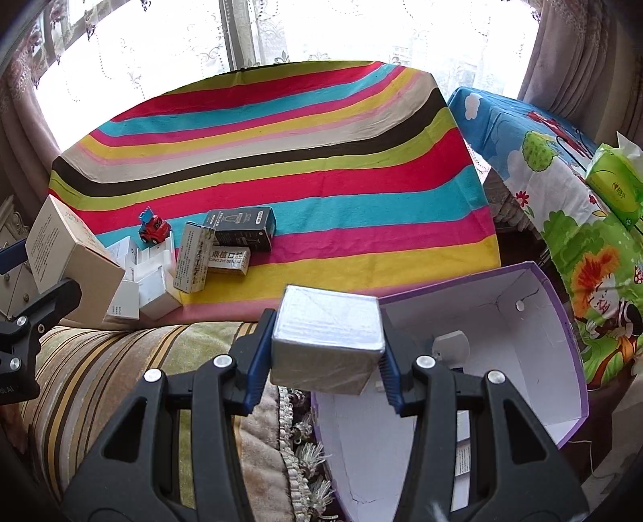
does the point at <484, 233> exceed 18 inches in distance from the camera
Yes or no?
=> no
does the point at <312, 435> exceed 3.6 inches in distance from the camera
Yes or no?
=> yes
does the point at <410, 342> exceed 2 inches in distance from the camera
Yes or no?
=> yes
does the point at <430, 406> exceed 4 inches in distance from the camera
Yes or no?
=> no
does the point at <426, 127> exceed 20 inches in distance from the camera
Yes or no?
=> no
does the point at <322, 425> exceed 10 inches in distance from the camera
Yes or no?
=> no
